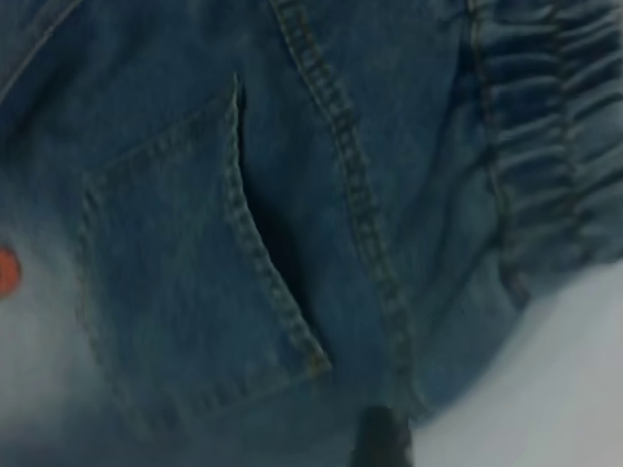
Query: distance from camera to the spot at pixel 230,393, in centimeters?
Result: 31.1
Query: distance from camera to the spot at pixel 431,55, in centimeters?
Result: 24.3
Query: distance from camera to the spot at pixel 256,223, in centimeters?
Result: 28.8
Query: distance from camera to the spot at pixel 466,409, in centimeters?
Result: 25.8
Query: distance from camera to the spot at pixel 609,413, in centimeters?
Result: 23.1
